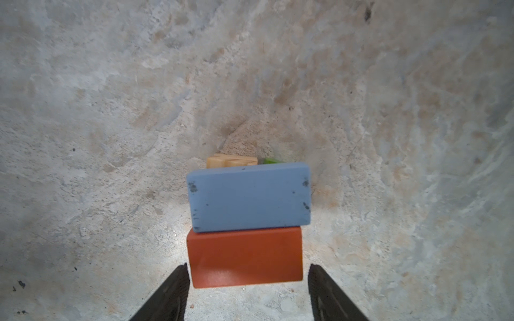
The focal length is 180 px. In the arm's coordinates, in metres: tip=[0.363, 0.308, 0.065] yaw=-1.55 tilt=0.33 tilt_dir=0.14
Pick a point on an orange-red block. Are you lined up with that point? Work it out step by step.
Orange-red block: at (244, 256)
Going straight down, the gripper lands at: (245, 272)
Offset right in the image ≈ -0.001 m
Offset up in the image ≈ 0.009 m
Image right, in the arm's axes = (cos(yaw), sin(yaw)) = (cos(-1.55), sin(-1.55)) = (0.021, -1.000)
Image up, in the arm's axes = (-sin(yaw), cos(yaw)) = (1.000, 0.021)
Move = offset right × image right + offset up × image up = -0.001 × (0.021, -1.000) + 0.009 × (1.000, 0.021) = (0.009, 0.001) m
Target = tip + move = (0.363, 0.308) + (0.009, 0.001) = (0.372, 0.309) m
Length of the move = √(0.009² + 0.001²) = 0.009 m
Lined up (within 0.02 m)? 0.009 < 0.02, so yes
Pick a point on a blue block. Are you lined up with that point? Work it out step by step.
Blue block: at (248, 199)
Going straight down, the gripper lands at: (245, 272)
Offset right in the image ≈ 0.002 m
Offset up in the image ≈ 0.038 m
Image right, in the arm's axes = (cos(yaw), sin(yaw)) = (cos(-1.55), sin(-1.55)) = (0.021, -1.000)
Image up, in the arm's axes = (-sin(yaw), cos(yaw)) = (1.000, 0.021)
Move = offset right × image right + offset up × image up = 0.002 × (0.021, -1.000) + 0.038 × (1.000, 0.021) = (0.038, -0.001) m
Target = tip + move = (0.363, 0.308) + (0.038, -0.001) = (0.401, 0.307) m
Length of the move = √(0.038² + (-0.001)²) = 0.038 m
Lined up (within 0.02 m)? 0.038 ≥ 0.02, so no
